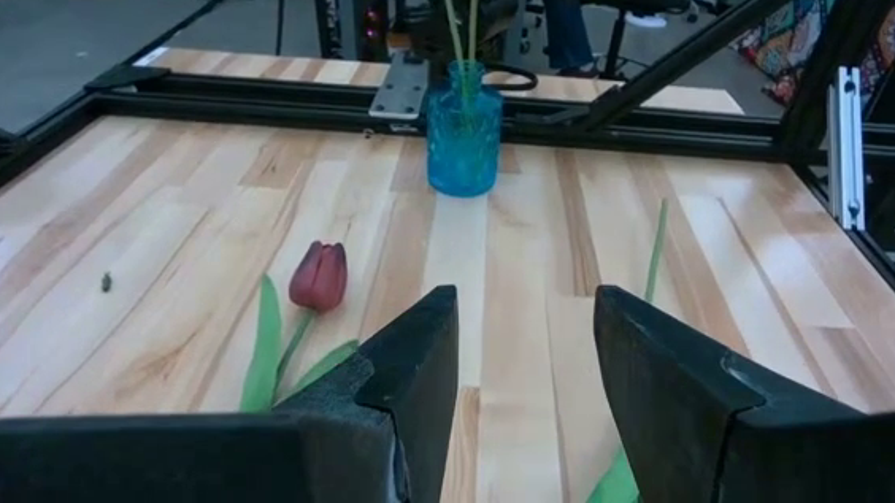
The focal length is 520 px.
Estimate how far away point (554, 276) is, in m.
0.383
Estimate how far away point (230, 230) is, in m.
0.400
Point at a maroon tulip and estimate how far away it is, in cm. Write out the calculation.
Pixel: (321, 273)
Endpoints: (310, 308), (331, 244)
Apparent size = √((331 − 310)² + (308 − 244)²) = 67 px
Physical size ≈ 4.2 cm
Distance from the camera = focal length × physical size ÷ apparent size = 520 × 4.2 ÷ 67 = 32.6 cm
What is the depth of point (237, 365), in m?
0.305
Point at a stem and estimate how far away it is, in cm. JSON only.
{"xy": [307, 314], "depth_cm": 33.7}
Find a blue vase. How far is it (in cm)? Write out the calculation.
Pixel: (465, 103)
Endpoints: (464, 62), (464, 195)
Apparent size = 195 − 62 = 133 px
Physical size ≈ 11.3 cm
Distance from the camera = focal length × physical size ÷ apparent size = 520 × 11.3 ÷ 133 = 44.2 cm
